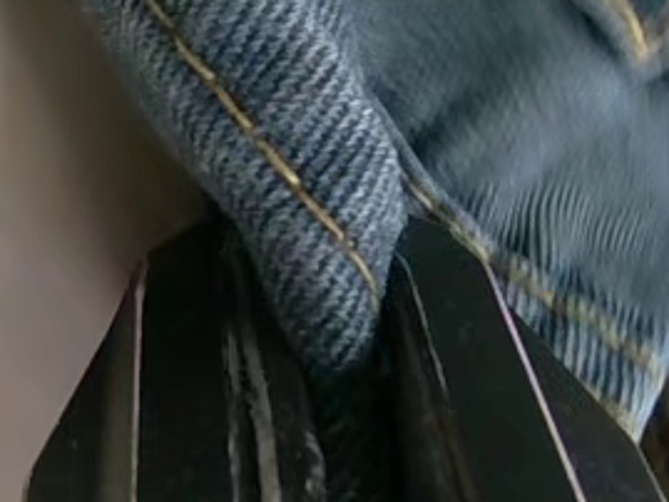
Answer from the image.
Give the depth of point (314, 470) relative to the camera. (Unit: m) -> 0.068 m
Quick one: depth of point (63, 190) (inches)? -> 3.5 in
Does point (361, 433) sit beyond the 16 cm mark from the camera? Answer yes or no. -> No
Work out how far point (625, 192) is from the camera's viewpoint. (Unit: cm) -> 11.3 cm
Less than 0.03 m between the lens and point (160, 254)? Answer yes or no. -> No
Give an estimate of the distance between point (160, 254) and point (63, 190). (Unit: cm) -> 1.8 cm
